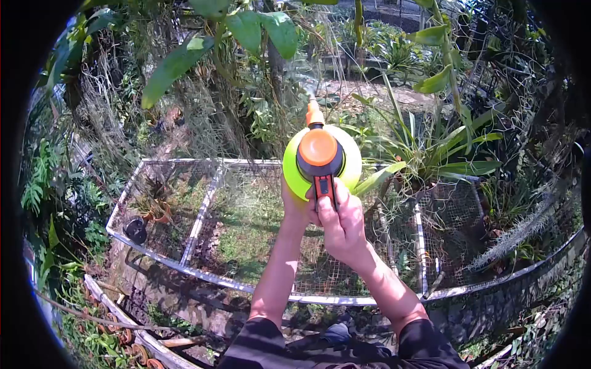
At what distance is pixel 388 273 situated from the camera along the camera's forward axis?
272 millimetres

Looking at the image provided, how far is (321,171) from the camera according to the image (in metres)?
0.212

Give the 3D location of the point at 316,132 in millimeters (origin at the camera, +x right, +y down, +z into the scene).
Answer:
(9, -47, 156)

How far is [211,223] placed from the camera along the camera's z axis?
5.627ft

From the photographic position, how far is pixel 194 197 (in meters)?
1.965

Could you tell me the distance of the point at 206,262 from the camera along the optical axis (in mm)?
1485

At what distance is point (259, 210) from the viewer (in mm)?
1845

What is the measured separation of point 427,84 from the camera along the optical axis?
100mm

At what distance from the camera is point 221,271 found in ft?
4.669

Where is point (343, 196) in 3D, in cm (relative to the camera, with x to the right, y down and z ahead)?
(4.5, 0.9, 22.4)

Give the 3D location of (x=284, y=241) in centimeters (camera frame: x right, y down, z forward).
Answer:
(-4.7, 11.1, 38.7)

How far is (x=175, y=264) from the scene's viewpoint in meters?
0.903
